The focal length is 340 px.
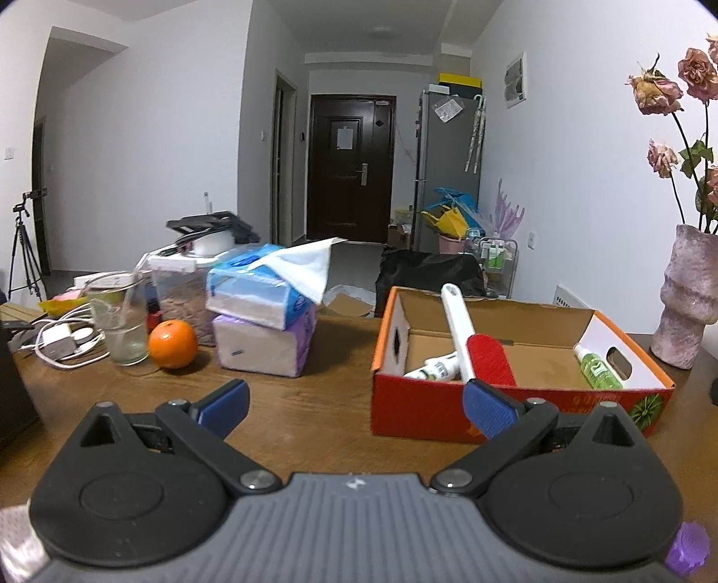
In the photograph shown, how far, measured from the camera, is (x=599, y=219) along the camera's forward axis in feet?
3.311

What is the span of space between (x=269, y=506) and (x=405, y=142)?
4697mm

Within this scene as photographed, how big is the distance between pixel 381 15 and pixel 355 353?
3.604 metres

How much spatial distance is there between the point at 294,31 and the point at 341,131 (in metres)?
1.583

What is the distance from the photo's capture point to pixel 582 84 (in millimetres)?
976

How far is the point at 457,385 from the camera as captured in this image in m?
0.253

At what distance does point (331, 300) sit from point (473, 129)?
195.2 cm

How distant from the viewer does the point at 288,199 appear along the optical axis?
376.8cm

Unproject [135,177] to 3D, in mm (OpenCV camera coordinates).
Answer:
(-1964, -1078, 2348)

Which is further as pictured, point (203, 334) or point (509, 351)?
point (509, 351)

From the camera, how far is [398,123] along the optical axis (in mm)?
4078

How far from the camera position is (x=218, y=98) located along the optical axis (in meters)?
2.143

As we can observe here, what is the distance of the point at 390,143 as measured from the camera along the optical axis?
13.753ft

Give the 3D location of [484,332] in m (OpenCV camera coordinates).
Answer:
(0.187, 0.048, 0.471)

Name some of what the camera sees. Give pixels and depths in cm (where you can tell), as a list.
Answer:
- wooden table (310, 404): 33.0 cm
- stacked tissue packs (265, 323): 34.6 cm
- drinking glass (119, 325)

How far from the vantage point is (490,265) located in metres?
1.796

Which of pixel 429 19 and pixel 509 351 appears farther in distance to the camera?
pixel 429 19

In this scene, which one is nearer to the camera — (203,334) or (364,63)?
(203,334)
